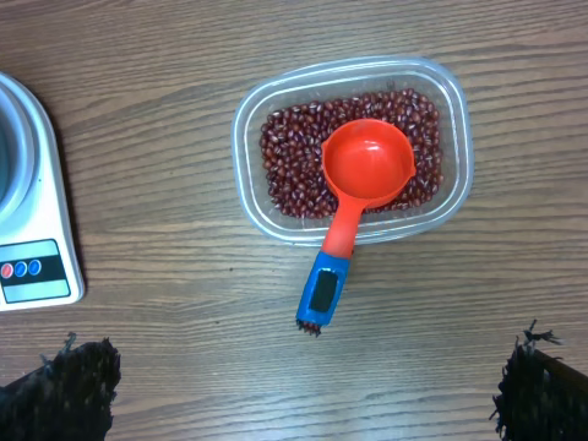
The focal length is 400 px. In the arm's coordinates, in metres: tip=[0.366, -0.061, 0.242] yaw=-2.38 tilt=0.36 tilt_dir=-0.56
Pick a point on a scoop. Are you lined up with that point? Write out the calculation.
Scoop: at (369, 153)
Spot straight below the gripper: (339, 252)
Error right in the picture ≈ 0.019 m
Error up in the picture ≈ 0.066 m
Picture right, in the arm's axes = (cos(yaw), sin(yaw)) = (cos(-2.38), sin(-2.38)) = (-0.724, -0.690)
Picture up, in the arm's axes = (-sin(yaw), cos(yaw)) = (0.690, -0.724)
Move = error right × picture right + error up × picture up = 0.019 × (-0.724, -0.690) + 0.066 × (0.690, -0.724) = (0.032, -0.061) m
Goal = tip + move = (0.366, -0.061) + (0.032, -0.061) = (0.398, -0.122) m
Length of the move = √(0.032² + (-0.061)²) = 0.069 m
Lined up (within 0.02 m)? 0.069 ≥ 0.02, so no
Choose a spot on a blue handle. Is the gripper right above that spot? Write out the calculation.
Blue handle: at (322, 292)
Spot straight below the gripper: (339, 252)
Error right in the picture ≈ -0.010 m
Error up in the picture ≈ -0.025 m
Picture right, in the arm's axes = (cos(yaw), sin(yaw)) = (cos(-2.38), sin(-2.38)) = (-0.724, -0.690)
Picture up, in the arm's axes = (-sin(yaw), cos(yaw)) = (0.690, -0.724)
Move = error right × picture right + error up × picture up = -0.010 × (-0.724, -0.690) + (-0.025) × (0.690, -0.724) = (-0.010, 0.025) m
Goal = tip + move = (0.366, -0.061) + (-0.010, 0.025) = (0.356, -0.036) m
Length of the move = √((-0.010)² + 0.025²) = 0.027 m
Lined up (within 0.02 m)? 0.027 ≥ 0.02, so no
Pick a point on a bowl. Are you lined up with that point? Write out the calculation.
Bowl: at (344, 79)
Spot straight below the gripper: (339, 252)
Error right in the picture ≈ 0.002 m
Error up in the picture ≈ 0.115 m
Picture right, in the arm's axes = (cos(yaw), sin(yaw)) = (cos(-2.38), sin(-2.38)) = (-0.724, -0.690)
Picture up, in the arm's axes = (-sin(yaw), cos(yaw)) = (0.690, -0.724)
Move = error right × picture right + error up × picture up = 0.002 × (-0.724, -0.690) + 0.115 × (0.690, -0.724) = (0.078, -0.085) m
Goal = tip + move = (0.366, -0.061) + (0.078, -0.085) = (0.444, -0.146) m
Length of the move = √(0.078² + (-0.085)²) = 0.115 m
Lined up (within 0.02 m)? 0.115 ≥ 0.02, so no
